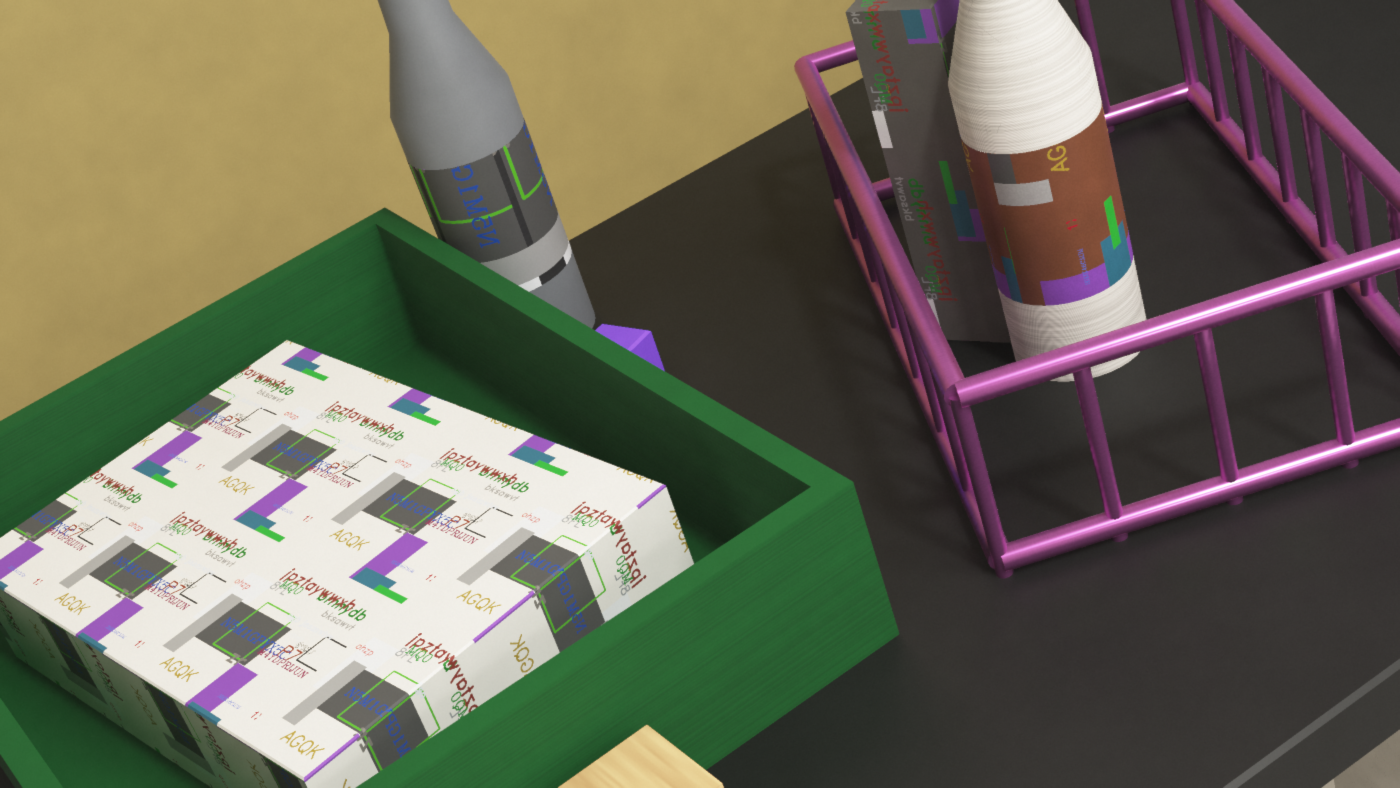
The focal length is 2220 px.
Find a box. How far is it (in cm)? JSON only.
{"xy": [323, 572], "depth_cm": 90.0}
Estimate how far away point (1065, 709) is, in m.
0.80
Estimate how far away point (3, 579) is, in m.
0.97
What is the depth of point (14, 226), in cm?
136.8
